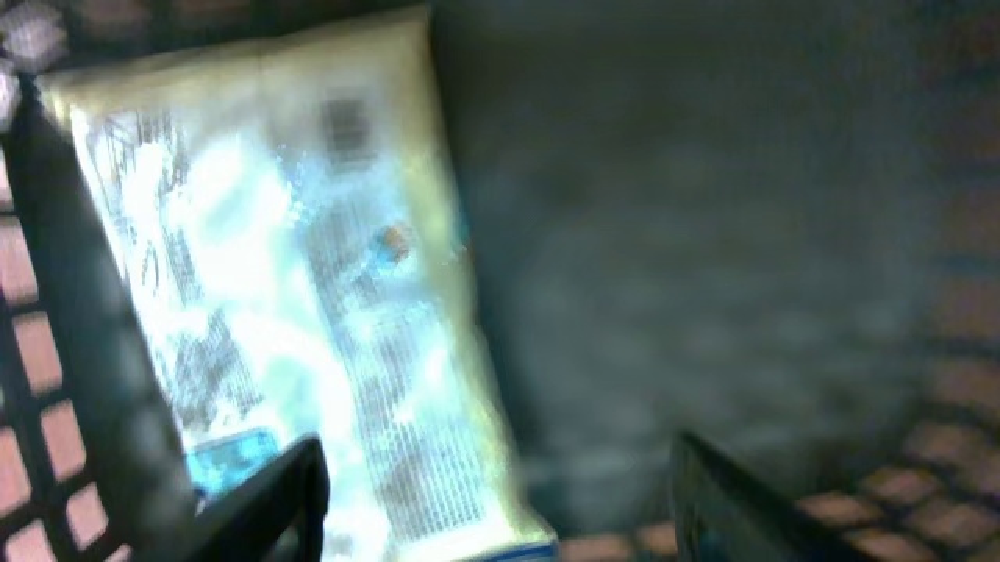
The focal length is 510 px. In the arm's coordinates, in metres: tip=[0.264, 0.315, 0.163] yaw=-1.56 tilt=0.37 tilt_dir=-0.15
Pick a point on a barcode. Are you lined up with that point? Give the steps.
Barcode: pixel (346, 111)
Spot straight below the gripper: (483, 335)
Gap right in the picture ~ -0.053 m
Gap up in the picture ~ 0.089 m
Picture right, in the arm's axes = (cos(yaw), sin(yaw)) = (cos(-1.56), sin(-1.56)) = (0.011, -1.000)
Picture up, in the arm's axes = (-sin(yaw), cos(yaw)) = (1.000, 0.011)
Move = gap right * picture right + gap up * picture up = -0.053 * (0.011, -1.000) + 0.089 * (1.000, 0.011) = (0.088, 0.054) m
New position = tip + move = (0.264, 0.315) + (0.088, 0.054) = (0.352, 0.369) m
Distance to move = sqrt(0.088**2 + 0.054**2) = 0.103 m
Lined up (within 0.02 m)? 0.103 >= 0.02, so no
